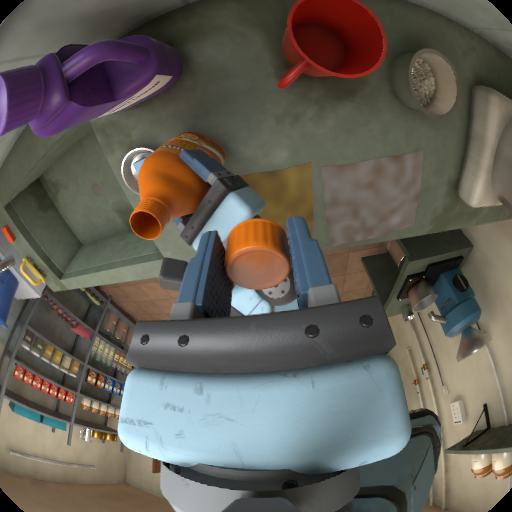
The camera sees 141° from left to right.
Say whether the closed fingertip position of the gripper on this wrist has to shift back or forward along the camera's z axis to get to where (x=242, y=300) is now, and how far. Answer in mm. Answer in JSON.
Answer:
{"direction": "forward", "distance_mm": 104}

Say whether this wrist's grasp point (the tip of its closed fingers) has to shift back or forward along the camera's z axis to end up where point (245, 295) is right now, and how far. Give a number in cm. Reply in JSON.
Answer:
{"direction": "forward", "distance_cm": 10.2}

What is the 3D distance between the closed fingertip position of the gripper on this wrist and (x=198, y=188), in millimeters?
129

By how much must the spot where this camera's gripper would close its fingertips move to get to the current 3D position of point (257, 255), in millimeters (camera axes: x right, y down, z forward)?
(0, 5, -21)

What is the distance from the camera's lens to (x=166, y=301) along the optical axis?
84.87 inches

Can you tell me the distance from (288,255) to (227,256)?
0.034 meters

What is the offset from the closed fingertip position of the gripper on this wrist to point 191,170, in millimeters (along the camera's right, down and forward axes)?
(-74, -92, 85)

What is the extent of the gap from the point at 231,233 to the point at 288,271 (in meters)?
0.041

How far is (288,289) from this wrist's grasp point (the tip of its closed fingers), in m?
0.104

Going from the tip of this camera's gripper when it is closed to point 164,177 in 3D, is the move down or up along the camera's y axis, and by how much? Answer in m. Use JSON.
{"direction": "up", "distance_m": 0.076}

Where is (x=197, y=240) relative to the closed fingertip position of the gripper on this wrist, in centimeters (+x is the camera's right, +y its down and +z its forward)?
(-7.2, -1.3, 11.5)

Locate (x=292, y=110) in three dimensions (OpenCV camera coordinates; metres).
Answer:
(0.063, -0.252, 0.296)

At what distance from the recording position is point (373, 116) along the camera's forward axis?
0.287 metres

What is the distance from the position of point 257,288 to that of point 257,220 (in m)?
0.042

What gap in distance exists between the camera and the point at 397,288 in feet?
3.339

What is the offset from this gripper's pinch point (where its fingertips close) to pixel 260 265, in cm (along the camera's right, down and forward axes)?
(0.2, 1.1, -1.6)

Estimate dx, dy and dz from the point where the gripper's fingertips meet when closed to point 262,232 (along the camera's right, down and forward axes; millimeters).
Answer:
(3, -7, -19)

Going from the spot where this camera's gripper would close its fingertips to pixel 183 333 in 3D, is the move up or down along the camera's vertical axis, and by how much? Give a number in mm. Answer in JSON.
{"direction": "down", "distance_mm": 33}

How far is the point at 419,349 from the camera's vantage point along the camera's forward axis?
1.405m

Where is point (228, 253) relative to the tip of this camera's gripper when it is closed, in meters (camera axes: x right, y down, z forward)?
(-0.016, 0.004, -0.017)
